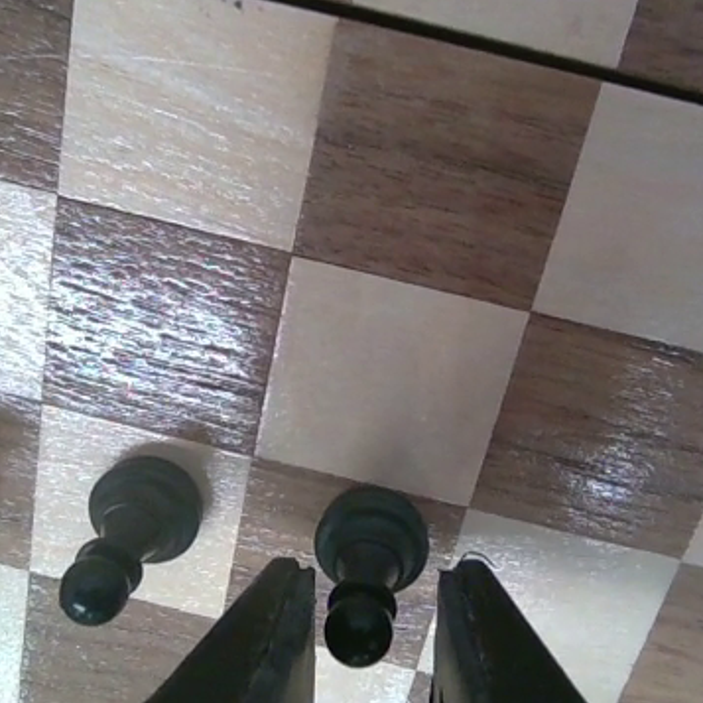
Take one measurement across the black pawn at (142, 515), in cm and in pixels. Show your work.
Physical span ≈ 2.3 cm
Endpoints: (108, 620), (162, 459)
Span in pixels = sqrt((162 - 108)^2 + (620 - 459)^2) = 170 px
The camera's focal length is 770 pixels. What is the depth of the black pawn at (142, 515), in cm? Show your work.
Depth = focal length * physical span / span in pixels = 770 * 2.3 / 170 = 10.4 cm
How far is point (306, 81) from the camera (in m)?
0.090
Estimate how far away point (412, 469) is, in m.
0.106
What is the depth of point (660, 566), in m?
0.107
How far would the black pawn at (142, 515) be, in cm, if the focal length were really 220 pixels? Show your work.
Depth = focal length * physical span / span in pixels = 220 * 2.3 / 170 = 3.0 cm
